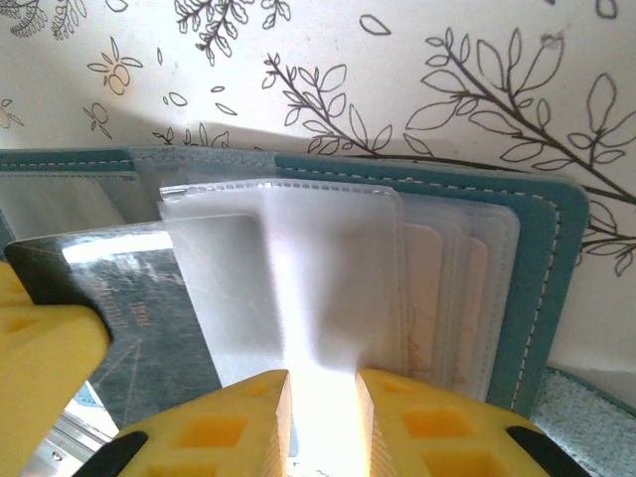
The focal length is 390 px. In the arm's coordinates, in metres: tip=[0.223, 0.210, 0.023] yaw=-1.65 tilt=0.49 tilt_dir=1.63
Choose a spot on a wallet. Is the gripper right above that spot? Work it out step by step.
Wallet: at (537, 229)
Going straight down, the gripper lands at: (335, 370)
Offset right in the image ~ 0.036 m
Offset up in the image ~ 0.045 m
Image right, in the arm's axes = (cos(yaw), sin(yaw)) = (cos(-1.65), sin(-1.65)) = (-0.079, -0.997)
Image up, in the arm's axes = (-sin(yaw), cos(yaw)) = (0.997, -0.079)
Move = offset right * image right + offset up * image up = 0.036 * (-0.079, -0.997) + 0.045 * (0.997, -0.079) = (0.042, -0.039) m
New position = tip + move = (0.223, 0.210) + (0.042, -0.039) = (0.265, 0.171) m
Length of the move = sqrt(0.042**2 + (-0.039)**2) = 0.057 m
Lined up (within 0.02 m)? 0.057 >= 0.02, so no
